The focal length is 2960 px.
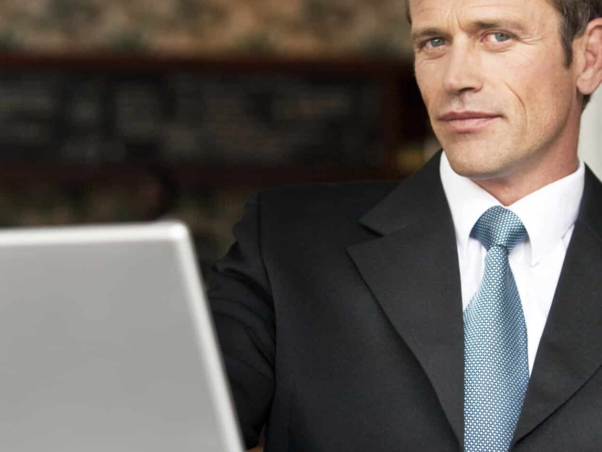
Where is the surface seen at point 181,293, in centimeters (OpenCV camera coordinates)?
(-7, 4, 162)

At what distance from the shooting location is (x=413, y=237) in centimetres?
308

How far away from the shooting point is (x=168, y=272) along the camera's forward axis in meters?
1.61

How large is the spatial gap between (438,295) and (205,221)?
11.6 m

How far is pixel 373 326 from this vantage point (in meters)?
3.04

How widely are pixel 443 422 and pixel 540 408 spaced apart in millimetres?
115

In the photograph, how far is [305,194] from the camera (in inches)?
129

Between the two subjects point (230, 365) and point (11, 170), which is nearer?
point (230, 365)

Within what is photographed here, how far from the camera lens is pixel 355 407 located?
2.98 metres

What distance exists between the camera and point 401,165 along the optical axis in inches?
571

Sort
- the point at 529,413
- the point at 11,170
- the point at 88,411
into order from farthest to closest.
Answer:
the point at 11,170 → the point at 529,413 → the point at 88,411

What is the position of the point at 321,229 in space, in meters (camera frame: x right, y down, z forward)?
(0.02, 0.00, 3.18)

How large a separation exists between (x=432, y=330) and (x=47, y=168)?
11.1 metres

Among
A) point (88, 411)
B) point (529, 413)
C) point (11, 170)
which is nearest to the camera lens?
point (88, 411)

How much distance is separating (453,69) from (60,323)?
1.30 m

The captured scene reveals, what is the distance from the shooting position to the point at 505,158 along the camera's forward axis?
3014 mm

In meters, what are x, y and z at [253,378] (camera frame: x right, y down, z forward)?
(-0.05, 0.16, 3.06)

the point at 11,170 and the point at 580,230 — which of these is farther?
the point at 11,170

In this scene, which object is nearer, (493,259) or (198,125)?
(493,259)

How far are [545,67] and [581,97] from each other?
26 cm

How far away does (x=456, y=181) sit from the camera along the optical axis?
3140 mm

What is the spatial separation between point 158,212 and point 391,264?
1029 centimetres

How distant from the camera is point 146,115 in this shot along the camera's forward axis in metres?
14.3
